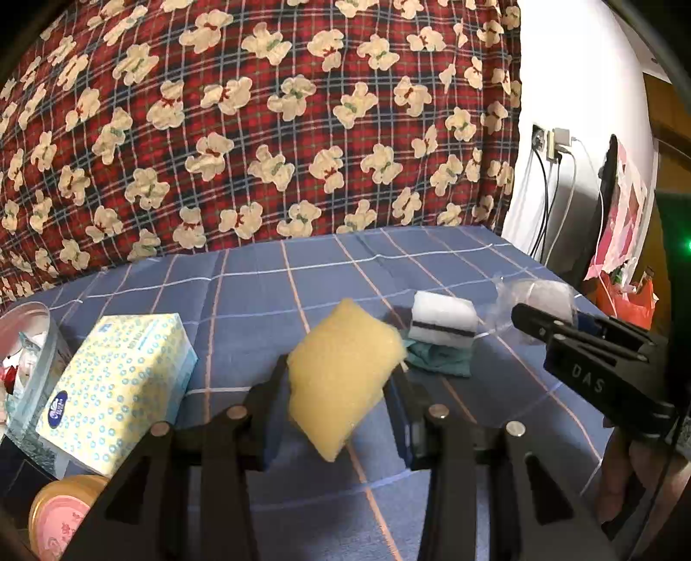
Compute the norm of the vector from the surface at (x=362, y=244) to the surface at (x=172, y=321). (Unit: centimetres) Tell me briefly.
Answer: Around 31.3 centimetres.
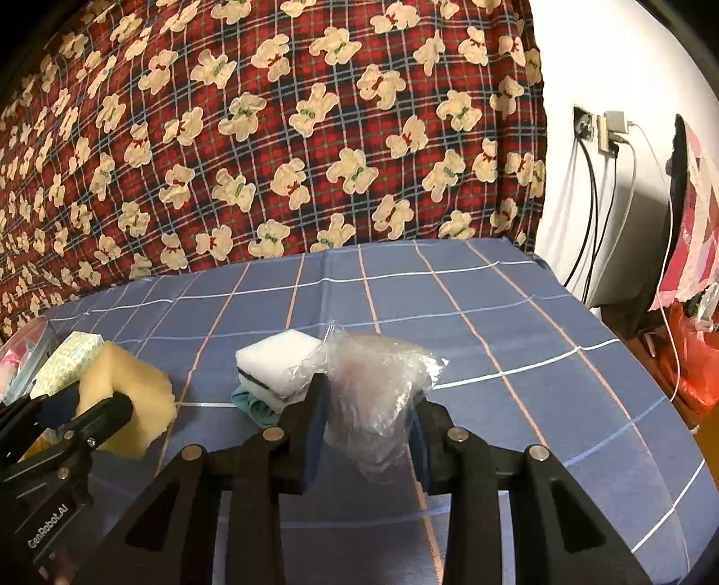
Compute the norm of the vector from the surface at (x=135, y=291) to the surface at (x=525, y=515). (Unit: centimetres) Tell me briefly.
Answer: Around 56.0 centimetres.
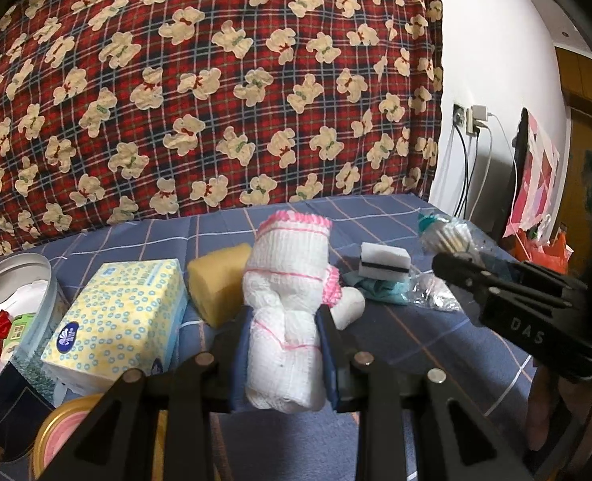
Compute the norm of the vector from the surface at (x=333, y=304) to the surface at (x=114, y=237). (Unit: centimetres) Tell me briefly.
Answer: Around 40.3 centimetres.
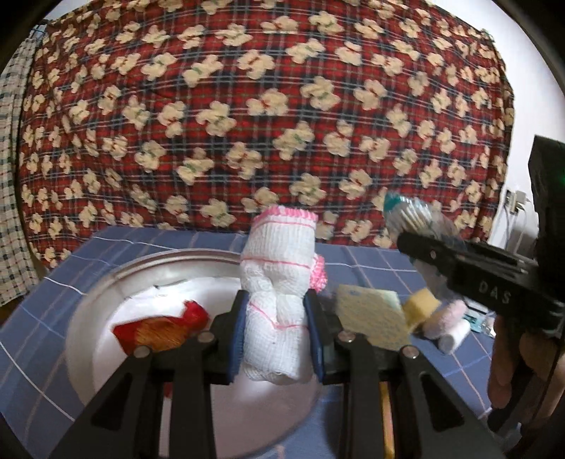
Compute the norm of the vector from the surface at (x=385, y=112) to the surface at (x=210, y=198). (Unit: centimetres) Tell me briefly.
Answer: Around 43.0 centimetres.
